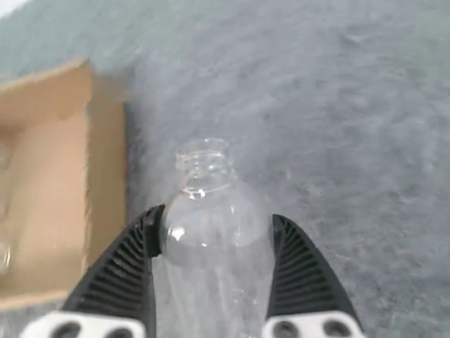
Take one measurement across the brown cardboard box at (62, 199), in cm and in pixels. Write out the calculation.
True size ≈ 16.0 cm
Opposite edges: (62, 67), (62, 298)
Apparent size = 298 − 67 = 231 px
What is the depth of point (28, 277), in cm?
25.2
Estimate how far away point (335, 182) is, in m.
0.22
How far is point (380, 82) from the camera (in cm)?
23.1
